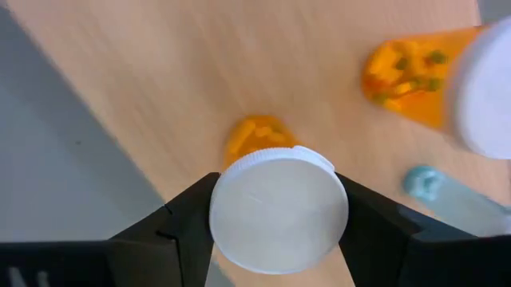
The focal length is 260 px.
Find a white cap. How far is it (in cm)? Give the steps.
Position in the image: (279, 210)
Endpoints: (210, 216), (347, 205)
Apparent size = √((347 - 210)² + (216 - 205)²) = 137 px
Real size ≈ 4.3 cm
Depth = focal length · real size / apparent size = 260 · 4.3 / 137 = 8.2 cm
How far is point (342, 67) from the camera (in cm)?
13.5
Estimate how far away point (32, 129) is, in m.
0.17
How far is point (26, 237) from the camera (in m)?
0.19
